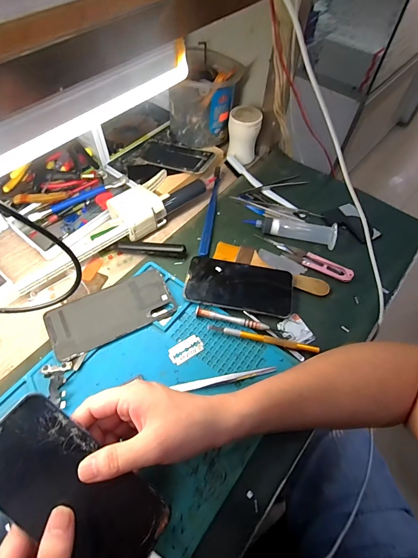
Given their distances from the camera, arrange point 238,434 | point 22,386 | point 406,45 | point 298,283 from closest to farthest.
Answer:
point 238,434 < point 22,386 < point 298,283 < point 406,45

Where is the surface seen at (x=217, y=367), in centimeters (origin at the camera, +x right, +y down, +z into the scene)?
(1.0, 10.5, 37.9)

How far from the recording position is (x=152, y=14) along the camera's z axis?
0.256 metres

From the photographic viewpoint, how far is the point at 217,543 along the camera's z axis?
0.292m

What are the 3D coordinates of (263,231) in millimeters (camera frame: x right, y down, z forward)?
(83, -72, 489)

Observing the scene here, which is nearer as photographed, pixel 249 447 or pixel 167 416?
pixel 167 416

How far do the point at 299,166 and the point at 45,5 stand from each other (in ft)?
1.536

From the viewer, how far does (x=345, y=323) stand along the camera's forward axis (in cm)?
41.5

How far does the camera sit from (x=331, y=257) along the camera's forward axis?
18.65 inches

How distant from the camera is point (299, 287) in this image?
0.442 meters

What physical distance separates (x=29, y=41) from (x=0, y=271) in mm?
321

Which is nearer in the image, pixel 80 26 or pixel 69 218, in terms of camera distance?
pixel 80 26

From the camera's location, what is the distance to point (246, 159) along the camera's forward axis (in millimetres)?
582

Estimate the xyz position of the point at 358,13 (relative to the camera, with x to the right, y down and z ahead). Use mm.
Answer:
(425, -758, 915)

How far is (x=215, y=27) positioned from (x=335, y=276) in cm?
45.6

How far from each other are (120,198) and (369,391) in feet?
1.273

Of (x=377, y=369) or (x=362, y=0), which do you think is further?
(x=362, y=0)

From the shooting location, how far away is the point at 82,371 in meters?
0.369

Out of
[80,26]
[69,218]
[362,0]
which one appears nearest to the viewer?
[80,26]

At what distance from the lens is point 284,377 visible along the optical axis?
313 millimetres

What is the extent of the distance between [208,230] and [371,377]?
294 mm

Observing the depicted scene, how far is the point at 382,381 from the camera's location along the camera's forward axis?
1.019ft

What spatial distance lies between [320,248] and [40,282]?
393mm
